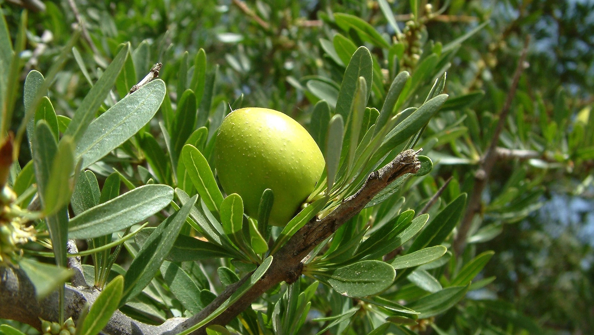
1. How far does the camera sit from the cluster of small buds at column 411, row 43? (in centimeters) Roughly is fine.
Roughly 23cm.
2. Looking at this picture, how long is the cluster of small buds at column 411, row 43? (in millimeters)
17mm or so.
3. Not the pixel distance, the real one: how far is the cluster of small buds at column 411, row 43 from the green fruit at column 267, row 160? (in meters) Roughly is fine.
0.11m
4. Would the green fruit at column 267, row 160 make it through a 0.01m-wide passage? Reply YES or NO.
NO.
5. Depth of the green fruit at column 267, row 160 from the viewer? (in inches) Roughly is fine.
Close to 6in.
